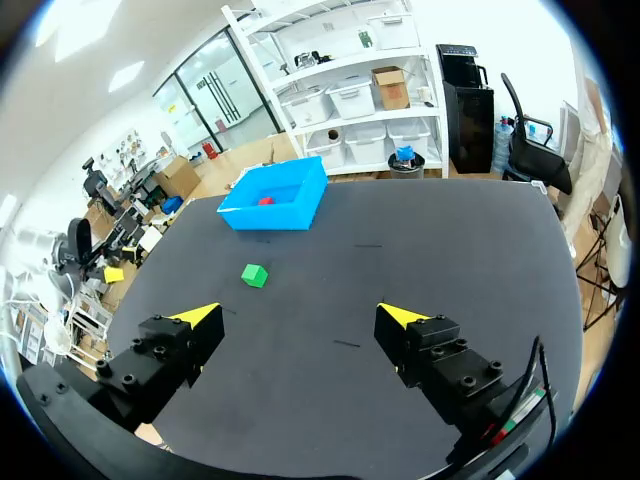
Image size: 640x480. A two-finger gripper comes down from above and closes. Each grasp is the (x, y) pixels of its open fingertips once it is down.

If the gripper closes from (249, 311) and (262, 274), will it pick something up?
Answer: No

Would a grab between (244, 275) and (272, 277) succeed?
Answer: Yes

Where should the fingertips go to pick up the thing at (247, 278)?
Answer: [[252, 296], [266, 262]]

